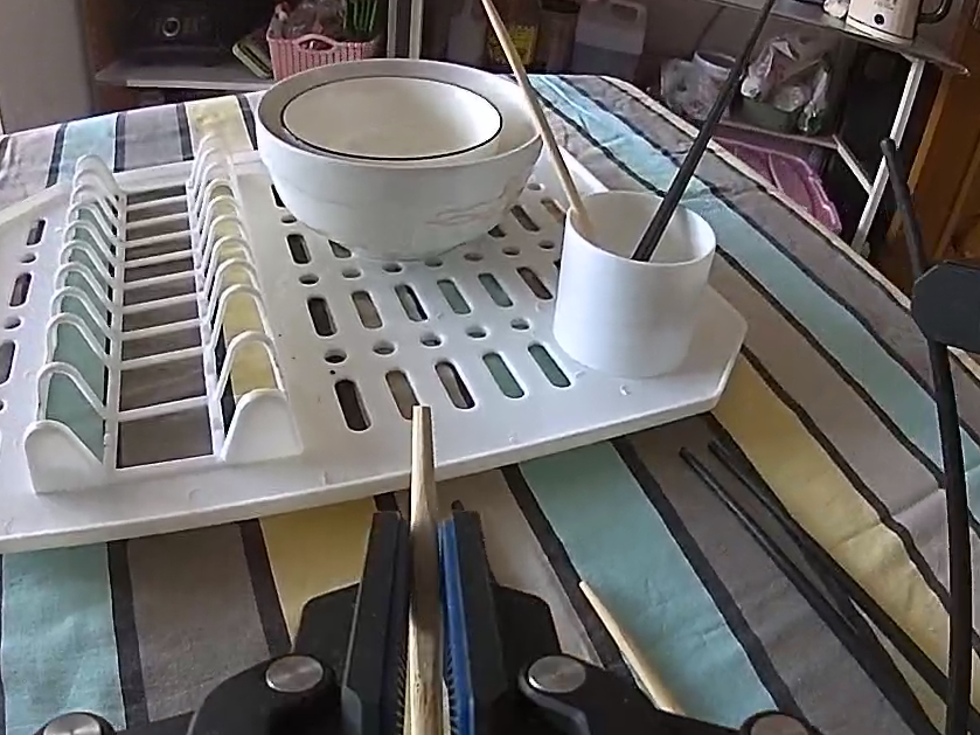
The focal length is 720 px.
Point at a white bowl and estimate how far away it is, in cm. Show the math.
Position in the image: (415, 201)
Opposite edges: (264, 163), (540, 151)
Size in the image = √((540 − 264)² + (163 − 151)²) = 276 px
True size ≈ 13.6 cm
Depth = focal length × true size ÷ size in the image = 720 × 13.6 ÷ 276 = 35.5 cm
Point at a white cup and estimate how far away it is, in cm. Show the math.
Position in the image: (623, 317)
Opposite edges: (561, 266), (701, 301)
Size in the image = √((701 − 561)² + (301 − 266)²) = 144 px
True size ≈ 6.4 cm
Depth = focal length × true size ÷ size in the image = 720 × 6.4 ÷ 144 = 32.0 cm
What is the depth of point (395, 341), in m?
0.333
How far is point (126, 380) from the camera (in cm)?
30.2
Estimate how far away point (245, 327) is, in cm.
29.8
